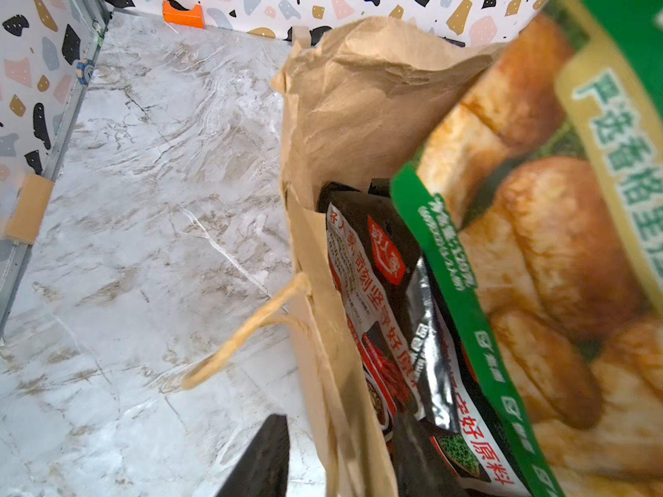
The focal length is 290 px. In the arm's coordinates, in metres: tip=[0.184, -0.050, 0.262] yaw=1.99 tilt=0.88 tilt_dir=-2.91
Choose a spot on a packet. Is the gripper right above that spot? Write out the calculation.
Packet: at (580, 214)
Going straight down, the gripper lands at: (295, 402)
Gap right in the picture ≈ 0.048 m
Gap up in the picture ≈ 0.049 m
Picture right, in the arm's axes = (cos(yaw), sin(yaw)) = (cos(1.99), sin(1.99)) = (-0.407, 0.913)
Picture up, in the arm's axes = (-sin(yaw), cos(yaw)) = (-0.913, -0.407)
Move = gap right × picture right + gap up × picture up = 0.048 × (-0.407, 0.913) + 0.049 × (-0.913, -0.407) = (-0.064, 0.024) m
New position = tip + move = (0.184, -0.050) + (-0.064, 0.024) = (0.120, -0.026) m
Distance to move = √((-0.064)² + 0.024²) = 0.068 m
Lined up (within 0.02 m)? 0.068 ≥ 0.02, so no
